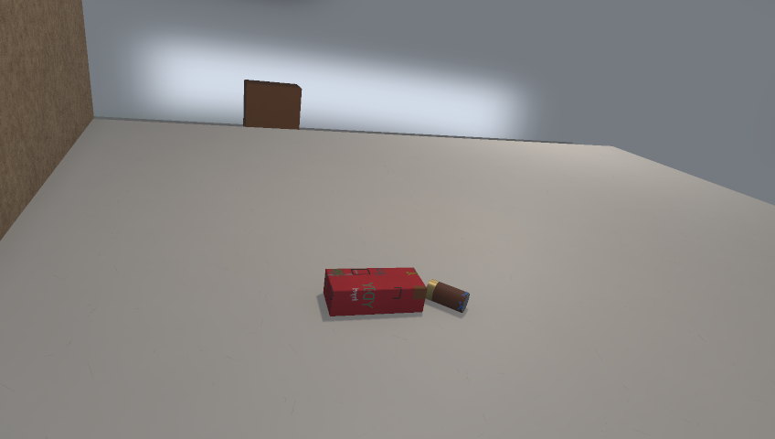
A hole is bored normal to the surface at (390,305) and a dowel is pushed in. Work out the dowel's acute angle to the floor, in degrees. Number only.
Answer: 0
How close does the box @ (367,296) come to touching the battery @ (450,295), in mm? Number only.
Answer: 9
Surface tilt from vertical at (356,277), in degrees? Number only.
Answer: 90
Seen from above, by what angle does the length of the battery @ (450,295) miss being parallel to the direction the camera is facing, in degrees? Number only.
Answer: 65
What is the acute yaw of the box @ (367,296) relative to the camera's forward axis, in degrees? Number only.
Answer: 71
